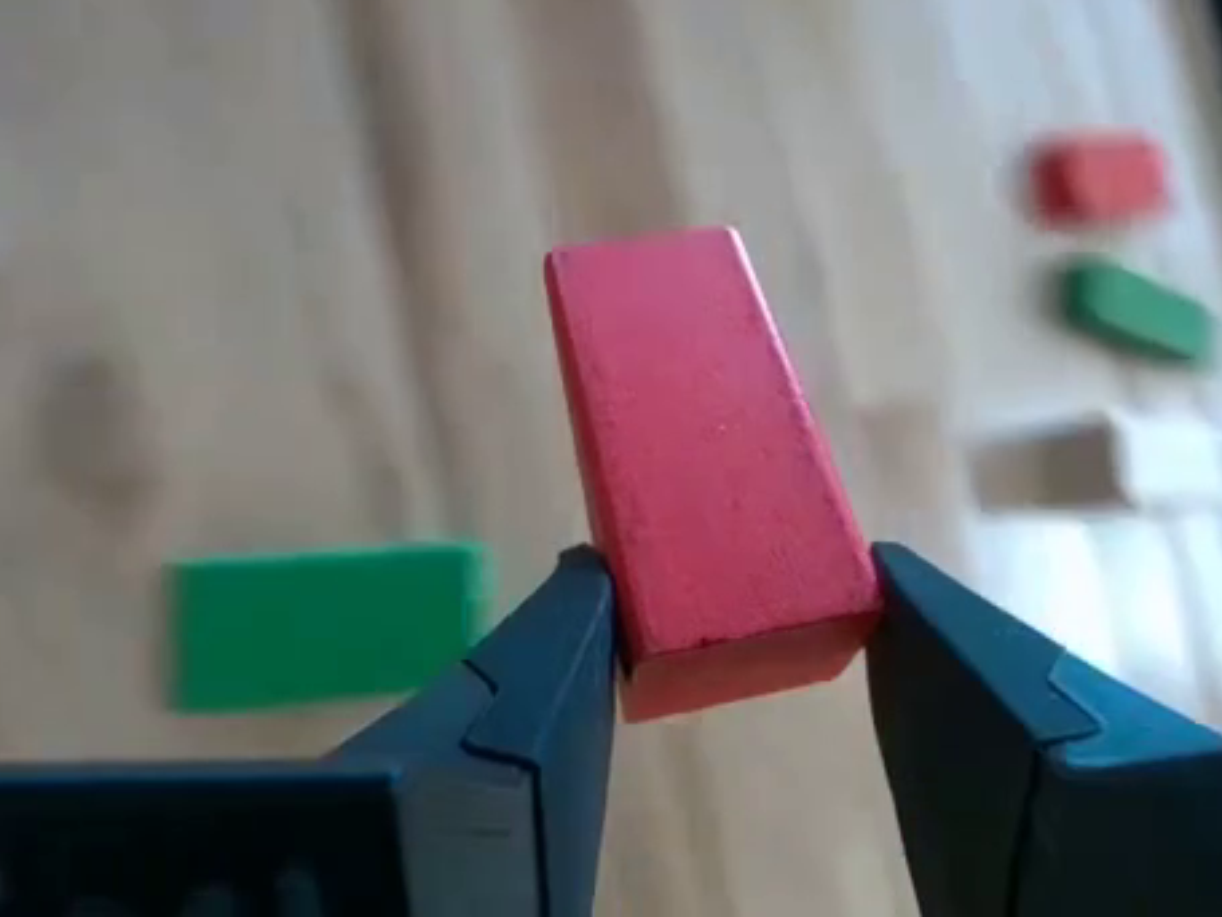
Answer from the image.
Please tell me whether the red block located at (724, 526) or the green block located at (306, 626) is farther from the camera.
the green block

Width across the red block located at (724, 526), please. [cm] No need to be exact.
3cm

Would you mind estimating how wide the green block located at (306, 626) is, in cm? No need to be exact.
3cm

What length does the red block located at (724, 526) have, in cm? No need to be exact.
6cm

